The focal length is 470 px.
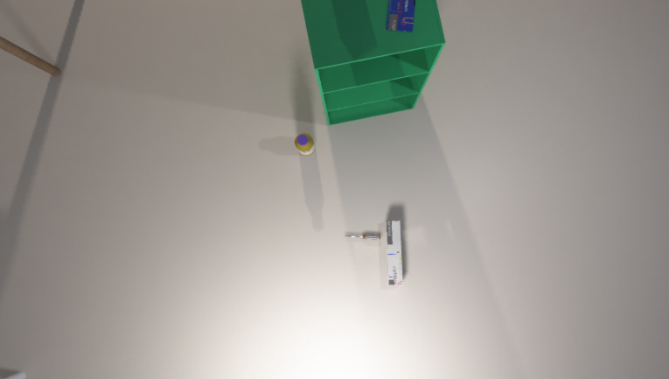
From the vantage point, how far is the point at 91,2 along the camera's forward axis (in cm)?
152.4

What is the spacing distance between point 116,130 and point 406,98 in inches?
35.48

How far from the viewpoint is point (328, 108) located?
4.215ft

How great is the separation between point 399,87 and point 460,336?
748 millimetres

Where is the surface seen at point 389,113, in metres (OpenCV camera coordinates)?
(0.170, -0.234, 1.453)

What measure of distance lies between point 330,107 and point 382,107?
0.23 meters

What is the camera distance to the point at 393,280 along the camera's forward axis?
137.3 centimetres

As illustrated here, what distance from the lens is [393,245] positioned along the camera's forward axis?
4.534ft

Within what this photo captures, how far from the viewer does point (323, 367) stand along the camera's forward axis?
4.584 ft

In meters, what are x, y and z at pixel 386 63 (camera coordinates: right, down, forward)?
(0.122, -0.297, 1.116)

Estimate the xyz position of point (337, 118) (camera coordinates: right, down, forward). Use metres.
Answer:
(0.011, -0.218, 1.453)

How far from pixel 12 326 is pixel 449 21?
1624 mm

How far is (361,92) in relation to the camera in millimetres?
1285

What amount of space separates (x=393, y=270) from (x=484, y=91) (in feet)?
2.02

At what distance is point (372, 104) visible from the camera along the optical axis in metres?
1.45

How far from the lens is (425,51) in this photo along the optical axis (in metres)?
1.11

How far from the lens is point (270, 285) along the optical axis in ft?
4.67
